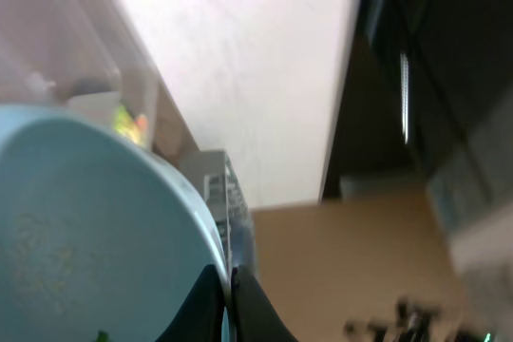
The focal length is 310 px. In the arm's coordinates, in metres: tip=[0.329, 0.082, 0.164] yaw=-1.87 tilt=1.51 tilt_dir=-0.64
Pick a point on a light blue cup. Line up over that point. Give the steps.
Light blue cup: at (69, 237)
Where the gripper would land: left of the picture
Gap right in the picture ≈ 0.017 m
Gap up in the picture ≈ 0.033 m
Picture right, in the arm's axes = (cos(yaw), sin(yaw)) = (cos(-1.87), sin(-1.87)) = (-0.295, -0.956)
Picture up, in the arm's axes = (-sin(yaw), cos(yaw)) = (0.956, -0.295)
Move = gap right × picture right + gap up × picture up = 0.017 × (-0.295, -0.956) + 0.033 × (0.956, -0.295) = (0.027, -0.026) m
New position = tip + move = (0.329, 0.082) + (0.027, -0.026) = (0.356, 0.056) m
Length of the move = √(0.027² + (-0.026)²) = 0.037 m
Lined up before moving (within 0.02 m)? 0.037 ≥ 0.02, so no
